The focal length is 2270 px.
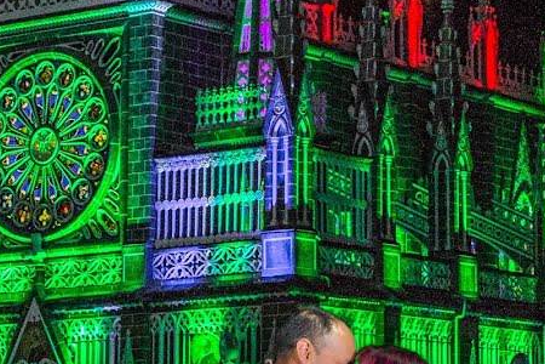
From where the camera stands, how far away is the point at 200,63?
39.0 metres

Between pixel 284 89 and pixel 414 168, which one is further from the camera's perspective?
pixel 414 168

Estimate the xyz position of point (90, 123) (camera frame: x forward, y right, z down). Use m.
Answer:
(39.38, -3.16, -1.02)

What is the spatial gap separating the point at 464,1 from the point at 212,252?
3169 cm

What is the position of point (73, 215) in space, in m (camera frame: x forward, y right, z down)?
(39.20, -3.44, 0.58)

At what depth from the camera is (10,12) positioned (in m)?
40.5

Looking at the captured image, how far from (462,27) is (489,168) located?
19.3 m

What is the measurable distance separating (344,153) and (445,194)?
3.27 metres

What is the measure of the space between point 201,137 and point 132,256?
90.3 inches

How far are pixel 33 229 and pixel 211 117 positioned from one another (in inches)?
163

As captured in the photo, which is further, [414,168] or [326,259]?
[414,168]

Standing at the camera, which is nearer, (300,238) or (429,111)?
(300,238)

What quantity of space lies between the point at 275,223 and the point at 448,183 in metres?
5.38

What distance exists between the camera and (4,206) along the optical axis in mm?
40228

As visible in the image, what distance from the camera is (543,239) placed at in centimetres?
4252

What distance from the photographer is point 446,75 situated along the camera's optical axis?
4102cm

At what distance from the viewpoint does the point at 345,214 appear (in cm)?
3726

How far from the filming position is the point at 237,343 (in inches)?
1423

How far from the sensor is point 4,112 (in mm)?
40605

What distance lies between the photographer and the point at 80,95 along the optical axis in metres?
39.6

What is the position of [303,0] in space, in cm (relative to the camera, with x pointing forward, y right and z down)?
(4138, 56, -330)
